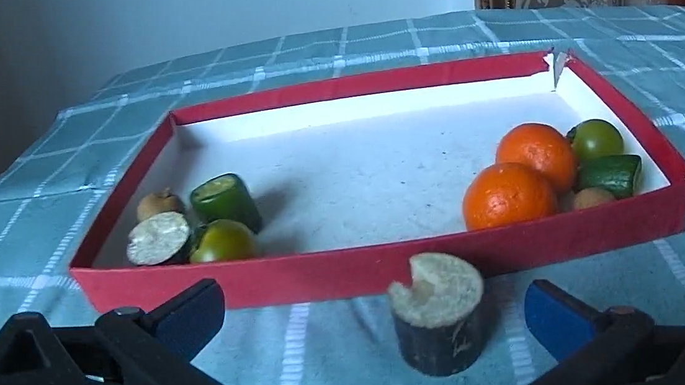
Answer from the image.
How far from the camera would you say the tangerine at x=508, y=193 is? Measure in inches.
7.5 in
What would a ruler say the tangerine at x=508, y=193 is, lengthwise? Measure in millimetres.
40 mm
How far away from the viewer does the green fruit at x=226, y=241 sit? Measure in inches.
7.8 in
